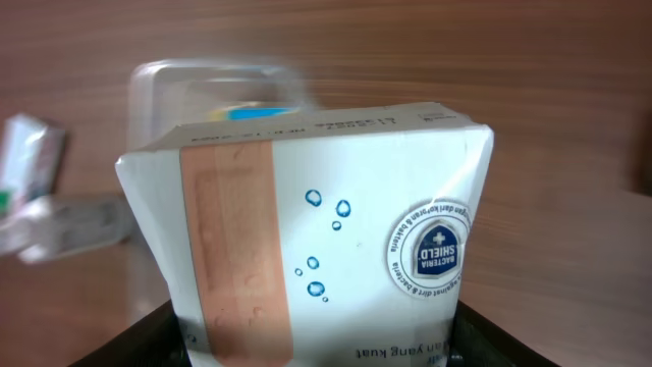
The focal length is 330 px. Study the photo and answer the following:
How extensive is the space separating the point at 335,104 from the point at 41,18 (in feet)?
1.280

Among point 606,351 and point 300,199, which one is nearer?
point 300,199

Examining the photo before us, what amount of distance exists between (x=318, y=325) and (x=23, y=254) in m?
0.340

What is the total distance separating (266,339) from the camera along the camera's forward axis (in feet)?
0.247

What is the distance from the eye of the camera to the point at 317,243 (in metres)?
0.069

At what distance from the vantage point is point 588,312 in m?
0.272

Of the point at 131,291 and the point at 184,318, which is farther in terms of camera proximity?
the point at 131,291

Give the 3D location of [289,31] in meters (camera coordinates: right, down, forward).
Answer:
(-0.033, -0.149, 0.325)

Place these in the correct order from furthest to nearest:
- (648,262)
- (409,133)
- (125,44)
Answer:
(125,44) → (648,262) → (409,133)

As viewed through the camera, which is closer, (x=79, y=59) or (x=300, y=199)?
(x=300, y=199)

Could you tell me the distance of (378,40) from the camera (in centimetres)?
30.4

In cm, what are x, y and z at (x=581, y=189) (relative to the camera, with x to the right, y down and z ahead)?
(21.3, 0.6, 26.9)

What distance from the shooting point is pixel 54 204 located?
0.996ft

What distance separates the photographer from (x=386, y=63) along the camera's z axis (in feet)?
0.995

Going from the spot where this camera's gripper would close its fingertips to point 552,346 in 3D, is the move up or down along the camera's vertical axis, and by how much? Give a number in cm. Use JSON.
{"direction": "down", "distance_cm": 10.5}

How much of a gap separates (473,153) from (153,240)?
0.224ft

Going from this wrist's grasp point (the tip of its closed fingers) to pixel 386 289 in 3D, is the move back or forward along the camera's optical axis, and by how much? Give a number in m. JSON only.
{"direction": "back", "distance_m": 0.023}

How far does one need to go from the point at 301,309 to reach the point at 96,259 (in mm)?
427

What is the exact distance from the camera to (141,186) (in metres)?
0.067

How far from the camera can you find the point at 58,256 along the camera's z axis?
31.1 centimetres

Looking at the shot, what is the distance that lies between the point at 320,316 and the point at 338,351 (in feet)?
0.034

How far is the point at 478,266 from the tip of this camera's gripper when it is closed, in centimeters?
24.4

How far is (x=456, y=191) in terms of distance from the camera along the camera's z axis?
2.61 inches

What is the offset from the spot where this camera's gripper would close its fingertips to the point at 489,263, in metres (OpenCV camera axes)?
(0.147, 0.037, 0.194)

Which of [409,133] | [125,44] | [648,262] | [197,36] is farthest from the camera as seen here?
[125,44]

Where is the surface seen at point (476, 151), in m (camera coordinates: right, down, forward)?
(0.030, -0.006, 0.064)

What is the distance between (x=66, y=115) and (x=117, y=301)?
234mm
